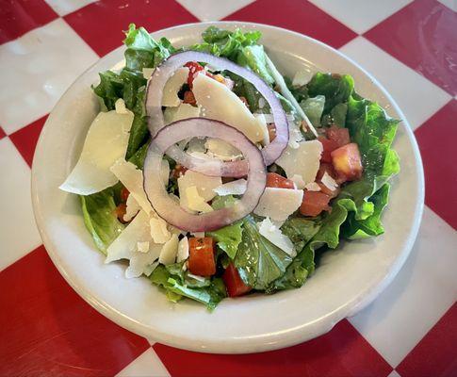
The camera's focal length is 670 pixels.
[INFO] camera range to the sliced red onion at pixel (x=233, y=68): 37.8 centimetres
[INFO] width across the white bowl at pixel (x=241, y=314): 19.1 centimetres
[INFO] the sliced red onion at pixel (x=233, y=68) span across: 8.1 centimetres
